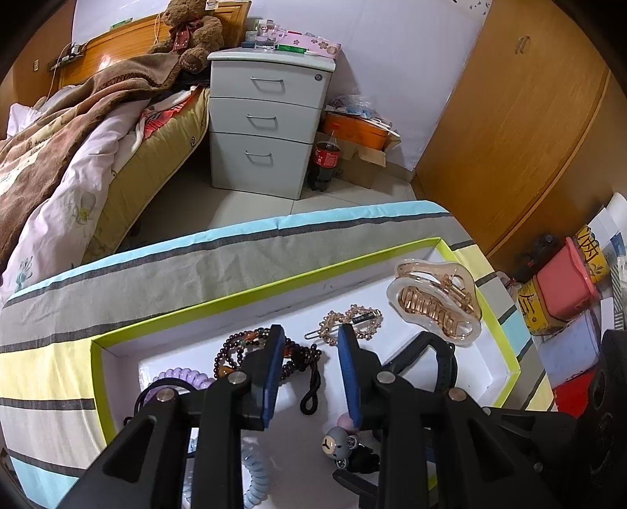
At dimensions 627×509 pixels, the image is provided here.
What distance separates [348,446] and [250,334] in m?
0.09

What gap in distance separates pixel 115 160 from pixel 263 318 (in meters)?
0.55

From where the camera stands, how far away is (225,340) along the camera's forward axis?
5.44 inches

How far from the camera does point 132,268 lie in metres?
0.15

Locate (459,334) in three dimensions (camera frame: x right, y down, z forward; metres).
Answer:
(0.120, 0.052, 0.161)

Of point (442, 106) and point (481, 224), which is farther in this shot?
point (442, 106)

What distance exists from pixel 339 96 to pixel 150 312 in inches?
46.98

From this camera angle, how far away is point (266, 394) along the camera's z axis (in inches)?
2.91

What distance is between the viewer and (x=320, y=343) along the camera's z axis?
0.495ft

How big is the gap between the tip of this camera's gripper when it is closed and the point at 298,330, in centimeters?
2.4

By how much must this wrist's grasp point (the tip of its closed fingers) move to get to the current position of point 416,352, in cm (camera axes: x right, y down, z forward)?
(7.1, 2.1, 1.2)

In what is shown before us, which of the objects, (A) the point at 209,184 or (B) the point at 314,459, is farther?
(A) the point at 209,184

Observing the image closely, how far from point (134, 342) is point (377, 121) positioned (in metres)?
1.20

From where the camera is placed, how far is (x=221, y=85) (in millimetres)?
565

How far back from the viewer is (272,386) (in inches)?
3.16

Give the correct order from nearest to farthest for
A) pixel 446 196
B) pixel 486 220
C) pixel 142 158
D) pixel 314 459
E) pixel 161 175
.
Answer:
pixel 314 459 < pixel 142 158 < pixel 161 175 < pixel 486 220 < pixel 446 196

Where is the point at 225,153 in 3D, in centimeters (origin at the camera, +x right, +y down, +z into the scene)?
(-31.6, -43.4, 78.8)

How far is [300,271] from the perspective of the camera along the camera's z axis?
0.18 metres

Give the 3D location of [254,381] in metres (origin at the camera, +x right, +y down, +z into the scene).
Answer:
(-0.020, 0.040, 0.078)

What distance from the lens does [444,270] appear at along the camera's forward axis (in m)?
0.15

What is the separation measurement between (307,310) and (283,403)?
0.06 meters

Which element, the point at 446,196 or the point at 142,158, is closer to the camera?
the point at 142,158

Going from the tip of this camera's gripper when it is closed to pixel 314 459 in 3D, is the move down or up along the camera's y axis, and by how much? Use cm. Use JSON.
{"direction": "down", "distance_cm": 7.6}

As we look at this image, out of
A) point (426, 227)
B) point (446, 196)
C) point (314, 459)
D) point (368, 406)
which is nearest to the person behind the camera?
point (368, 406)

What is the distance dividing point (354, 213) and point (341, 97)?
1.04m

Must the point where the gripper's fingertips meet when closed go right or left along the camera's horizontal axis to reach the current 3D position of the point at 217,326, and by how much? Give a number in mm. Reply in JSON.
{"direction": "left", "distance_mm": 56}

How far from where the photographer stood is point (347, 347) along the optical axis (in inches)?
3.89
